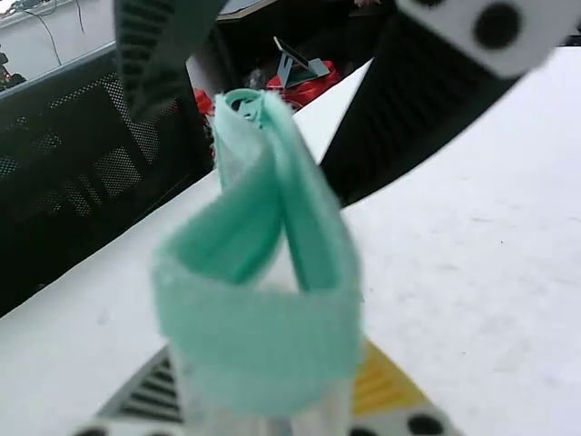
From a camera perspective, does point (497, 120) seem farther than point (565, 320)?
Yes

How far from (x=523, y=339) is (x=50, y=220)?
22.64 inches

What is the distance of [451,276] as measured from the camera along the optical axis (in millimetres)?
302

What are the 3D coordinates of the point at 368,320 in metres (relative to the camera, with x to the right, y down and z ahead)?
(0.056, 0.072, 0.295)

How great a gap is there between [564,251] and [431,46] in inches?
11.22

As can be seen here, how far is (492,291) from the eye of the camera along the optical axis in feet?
0.927

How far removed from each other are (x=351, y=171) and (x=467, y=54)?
0.113 ft

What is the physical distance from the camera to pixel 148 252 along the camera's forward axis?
1.461 ft

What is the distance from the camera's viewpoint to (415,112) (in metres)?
0.076

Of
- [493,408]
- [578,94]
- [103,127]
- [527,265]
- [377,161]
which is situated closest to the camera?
[377,161]

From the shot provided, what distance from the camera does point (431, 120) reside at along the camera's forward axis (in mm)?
75

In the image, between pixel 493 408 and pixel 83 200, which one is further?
pixel 83 200

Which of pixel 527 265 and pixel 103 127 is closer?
pixel 527 265

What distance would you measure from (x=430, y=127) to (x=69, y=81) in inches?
20.28

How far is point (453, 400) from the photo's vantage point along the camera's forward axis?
23.5 cm

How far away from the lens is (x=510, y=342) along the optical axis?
0.823 feet

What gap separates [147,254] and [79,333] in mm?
101

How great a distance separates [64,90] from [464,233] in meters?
0.463

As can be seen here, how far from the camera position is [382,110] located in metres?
0.080

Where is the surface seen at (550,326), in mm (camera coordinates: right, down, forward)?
(159, 65, 251)

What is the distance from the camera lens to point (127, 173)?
2.061 feet

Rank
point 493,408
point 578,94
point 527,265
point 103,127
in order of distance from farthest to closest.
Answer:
point 103,127 → point 578,94 → point 527,265 → point 493,408

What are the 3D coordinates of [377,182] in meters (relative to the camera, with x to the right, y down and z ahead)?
(0.019, -0.009, 0.092)
